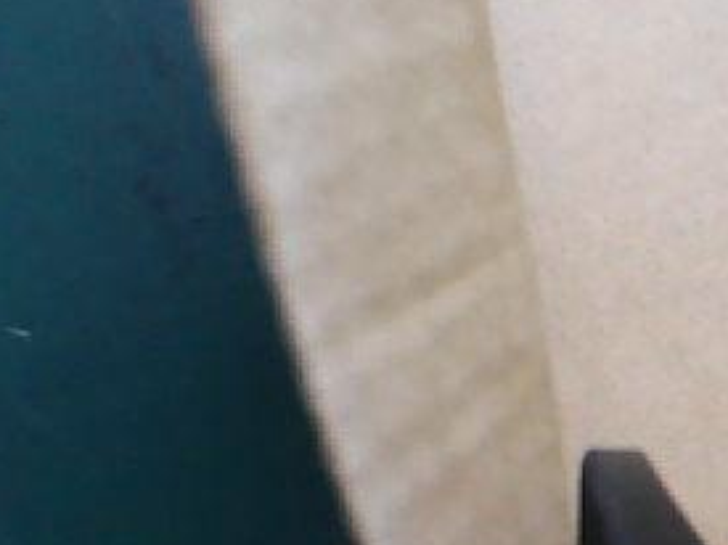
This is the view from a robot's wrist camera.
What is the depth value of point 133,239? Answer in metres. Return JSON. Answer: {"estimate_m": 0.18}
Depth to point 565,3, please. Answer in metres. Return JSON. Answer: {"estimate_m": 0.18}
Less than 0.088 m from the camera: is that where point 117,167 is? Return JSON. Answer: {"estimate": false}
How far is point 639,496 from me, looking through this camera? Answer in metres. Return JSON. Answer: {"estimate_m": 0.11}
